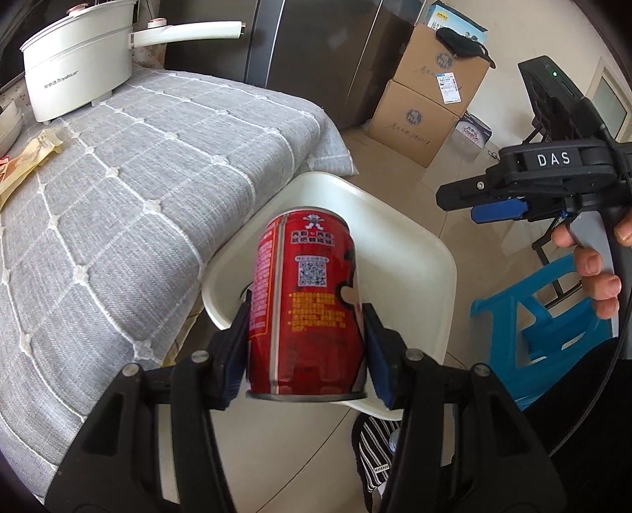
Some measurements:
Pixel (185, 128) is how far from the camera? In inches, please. 8.1 inches
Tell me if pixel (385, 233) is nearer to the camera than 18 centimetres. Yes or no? no
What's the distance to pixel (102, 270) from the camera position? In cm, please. 11.1 centimetres
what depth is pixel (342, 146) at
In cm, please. 31.7 centimetres
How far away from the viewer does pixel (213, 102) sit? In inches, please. 9.8 inches
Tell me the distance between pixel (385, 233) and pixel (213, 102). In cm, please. 27.9 centimetres
